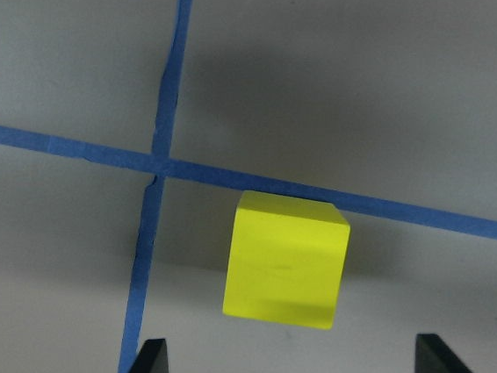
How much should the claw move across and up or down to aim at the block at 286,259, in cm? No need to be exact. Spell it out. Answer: left: zero centimetres, then up: three centimetres
